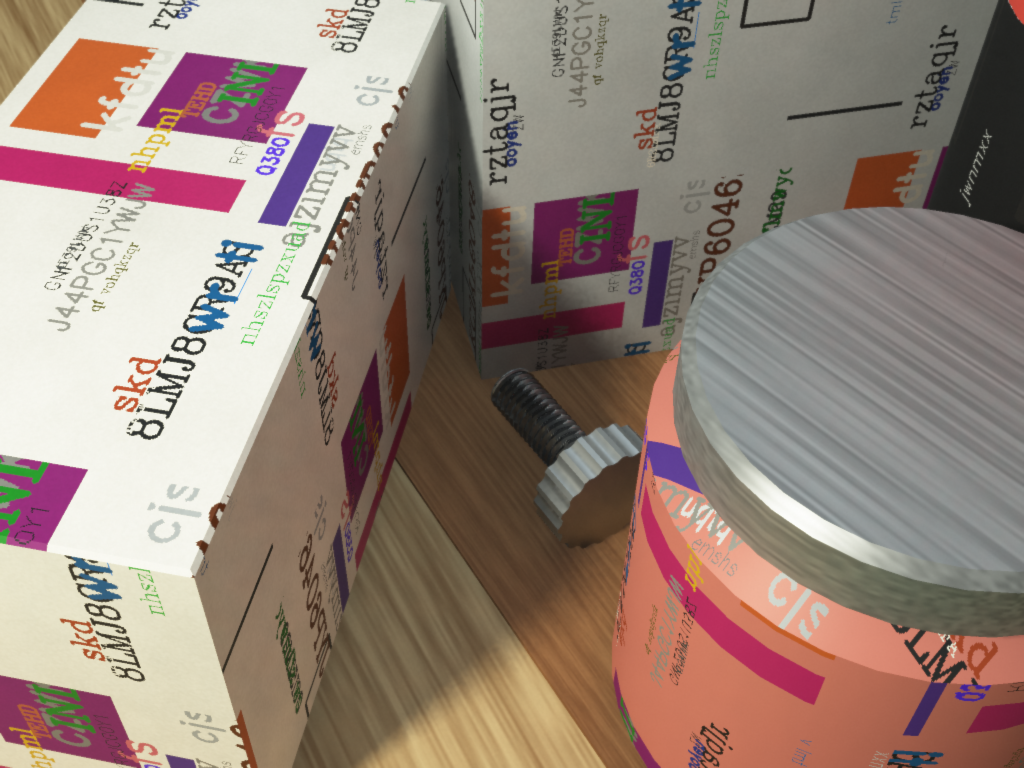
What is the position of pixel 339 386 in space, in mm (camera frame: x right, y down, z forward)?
(-33, 0, 234)

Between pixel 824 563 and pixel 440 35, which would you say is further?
pixel 440 35

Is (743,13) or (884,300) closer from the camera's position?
(884,300)

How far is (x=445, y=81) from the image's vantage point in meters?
0.288

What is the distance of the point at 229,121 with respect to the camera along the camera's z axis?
242 mm

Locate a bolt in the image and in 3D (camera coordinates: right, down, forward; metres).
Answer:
[580, 467], at (0.015, 0.018, 0.263)

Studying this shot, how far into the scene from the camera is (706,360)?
187mm

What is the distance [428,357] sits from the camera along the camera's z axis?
32.1 cm

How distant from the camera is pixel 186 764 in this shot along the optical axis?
21.9 centimetres

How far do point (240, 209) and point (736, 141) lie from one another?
0.115 m

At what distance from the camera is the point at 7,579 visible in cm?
18.2

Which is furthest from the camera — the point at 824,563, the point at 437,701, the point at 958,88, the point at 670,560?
the point at 958,88

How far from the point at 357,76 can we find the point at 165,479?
10.7 centimetres

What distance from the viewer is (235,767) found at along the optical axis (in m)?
0.215

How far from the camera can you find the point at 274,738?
227 millimetres

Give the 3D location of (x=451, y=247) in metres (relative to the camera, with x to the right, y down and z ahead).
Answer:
(-0.016, -0.036, 0.329)

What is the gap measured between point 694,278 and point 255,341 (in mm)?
138

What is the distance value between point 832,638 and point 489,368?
152mm
